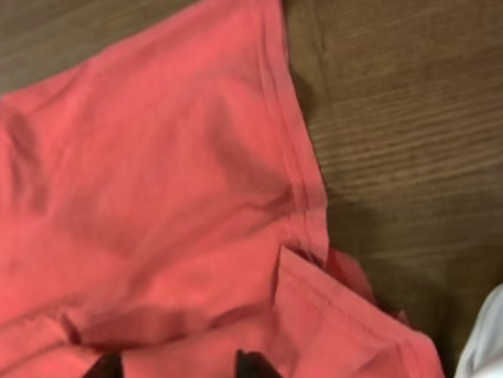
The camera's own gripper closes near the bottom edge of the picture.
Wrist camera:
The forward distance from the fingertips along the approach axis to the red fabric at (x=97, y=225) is 15.6 cm.
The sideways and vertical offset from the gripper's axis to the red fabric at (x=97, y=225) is 5.3 cm left and 4.5 cm down.
